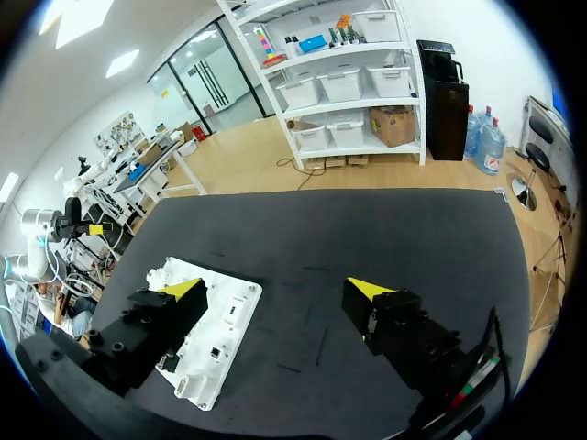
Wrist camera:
- camera-to-spot at pixel <192, 210> distance: 0.568 m.
- the spot at pixel <192, 210> ↔ the spot at pixel <232, 109> distance: 3.175 m.
- the spot at pixel <404, 253> depth (from camera): 0.246 m.
- the spot at pixel <140, 220> distance from lens: 2.373 m.
